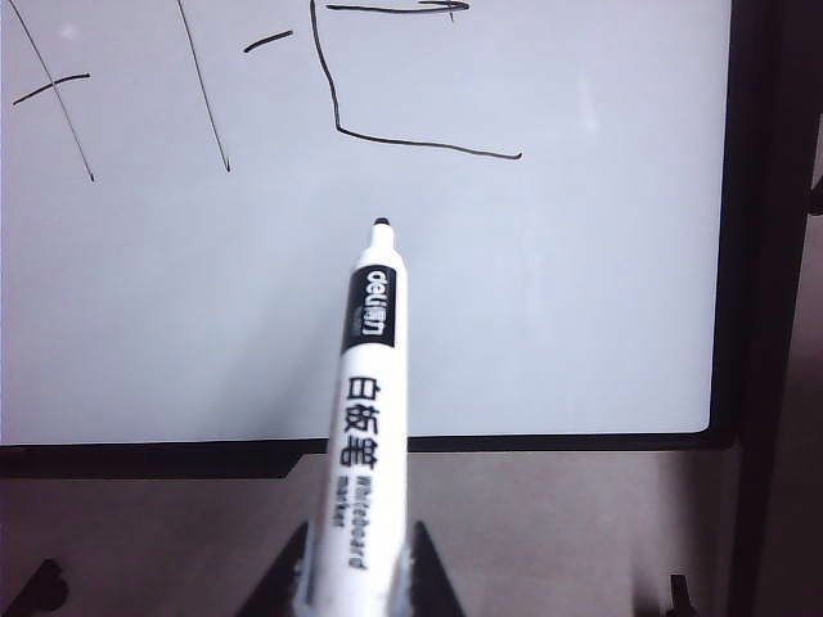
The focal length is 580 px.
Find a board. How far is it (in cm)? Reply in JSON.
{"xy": [579, 284], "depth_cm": 36.0}
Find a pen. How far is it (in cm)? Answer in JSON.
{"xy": [363, 426], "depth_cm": 10.4}
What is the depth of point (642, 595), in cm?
101.3
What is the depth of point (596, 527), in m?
1.128
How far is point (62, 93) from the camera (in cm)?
34.6
